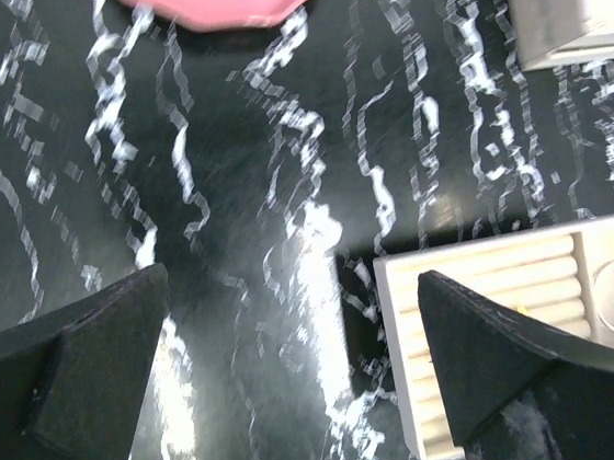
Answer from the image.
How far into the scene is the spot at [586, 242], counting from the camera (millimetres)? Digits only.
309
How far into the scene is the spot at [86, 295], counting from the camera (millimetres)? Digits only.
276
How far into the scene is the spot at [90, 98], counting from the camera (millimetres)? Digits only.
277
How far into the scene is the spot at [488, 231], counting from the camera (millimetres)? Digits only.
360
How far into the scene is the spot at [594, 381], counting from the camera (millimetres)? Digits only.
63
